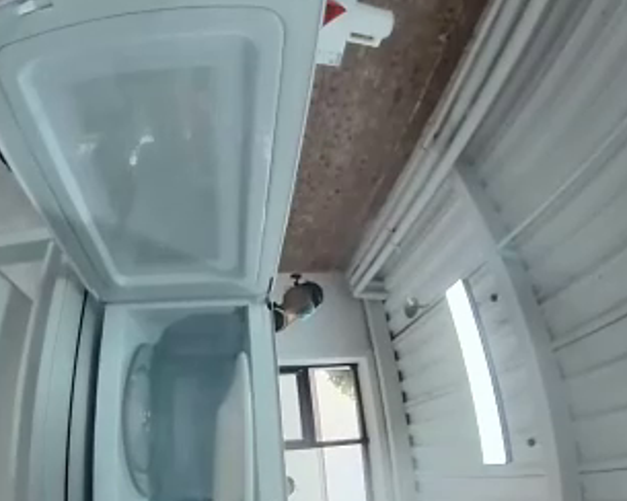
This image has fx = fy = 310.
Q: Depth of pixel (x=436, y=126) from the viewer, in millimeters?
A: 2017mm.
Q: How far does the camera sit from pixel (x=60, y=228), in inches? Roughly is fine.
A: 9in.
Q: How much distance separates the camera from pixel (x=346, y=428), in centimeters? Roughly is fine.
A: 262cm.
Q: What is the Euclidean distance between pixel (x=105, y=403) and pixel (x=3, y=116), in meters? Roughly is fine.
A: 0.28m.
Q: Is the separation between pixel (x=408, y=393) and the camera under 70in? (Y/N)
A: N.
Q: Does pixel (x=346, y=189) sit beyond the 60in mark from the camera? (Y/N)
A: Y.
